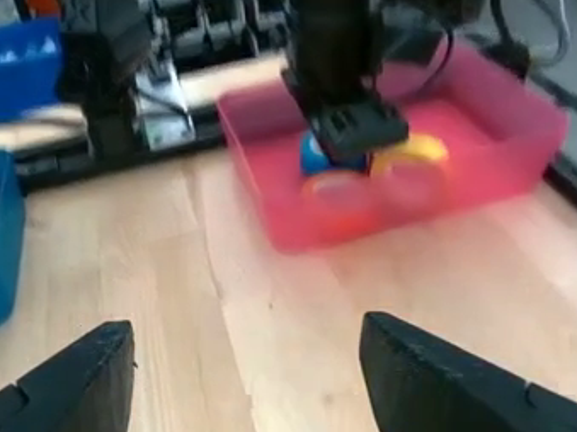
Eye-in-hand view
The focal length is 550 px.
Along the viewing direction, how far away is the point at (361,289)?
43.6 centimeters
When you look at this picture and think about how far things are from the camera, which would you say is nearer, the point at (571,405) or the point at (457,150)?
The point at (571,405)
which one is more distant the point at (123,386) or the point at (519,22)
The point at (519,22)
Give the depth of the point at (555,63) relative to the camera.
243.3 centimeters
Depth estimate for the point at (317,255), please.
46.4 centimeters
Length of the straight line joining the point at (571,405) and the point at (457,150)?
51.2 centimeters
